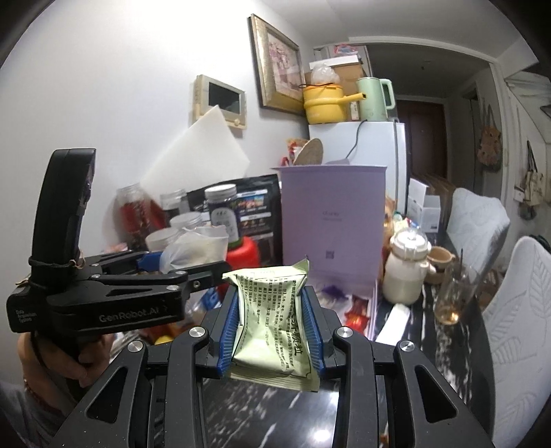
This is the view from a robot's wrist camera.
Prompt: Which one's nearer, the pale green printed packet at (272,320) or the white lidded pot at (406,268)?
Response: pale green printed packet

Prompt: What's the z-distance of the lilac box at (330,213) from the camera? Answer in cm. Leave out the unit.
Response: 42.1

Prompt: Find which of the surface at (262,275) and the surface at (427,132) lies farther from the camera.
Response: surface at (427,132)

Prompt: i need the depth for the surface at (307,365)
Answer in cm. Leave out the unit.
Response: 8.8

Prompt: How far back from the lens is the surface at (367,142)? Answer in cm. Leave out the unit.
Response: 89.3

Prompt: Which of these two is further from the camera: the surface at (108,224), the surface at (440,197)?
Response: surface at (440,197)

